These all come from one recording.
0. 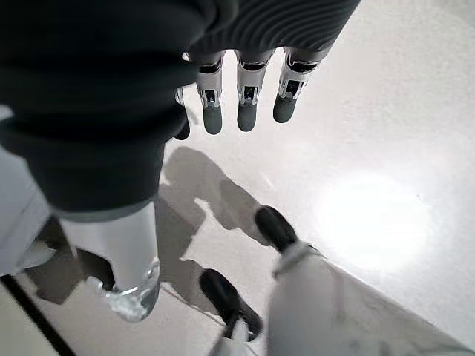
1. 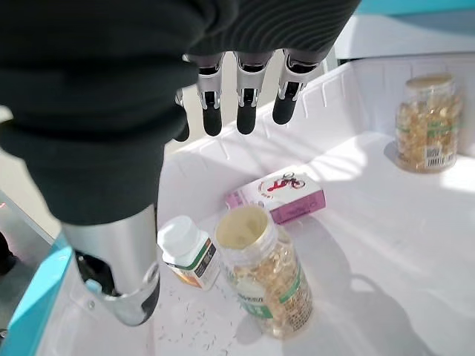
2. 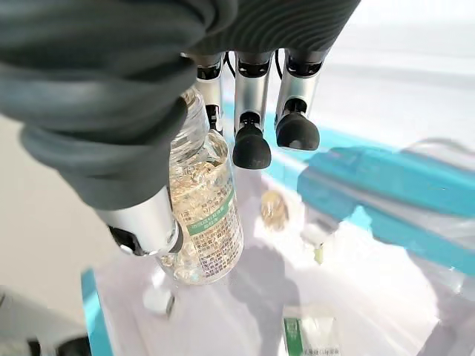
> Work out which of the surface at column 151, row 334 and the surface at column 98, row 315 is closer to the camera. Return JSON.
{"answer": "surface at column 98, row 315"}
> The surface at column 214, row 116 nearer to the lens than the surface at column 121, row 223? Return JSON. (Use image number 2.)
{"answer": false}
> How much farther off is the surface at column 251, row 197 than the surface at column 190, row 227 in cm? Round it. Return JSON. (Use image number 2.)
{"answer_cm": 44}
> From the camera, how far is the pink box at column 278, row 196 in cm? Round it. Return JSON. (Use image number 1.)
{"answer_cm": 28}
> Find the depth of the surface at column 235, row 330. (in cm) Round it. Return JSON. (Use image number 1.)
{"answer_cm": 19}
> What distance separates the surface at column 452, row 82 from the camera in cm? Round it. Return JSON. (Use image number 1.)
{"answer_cm": 22}
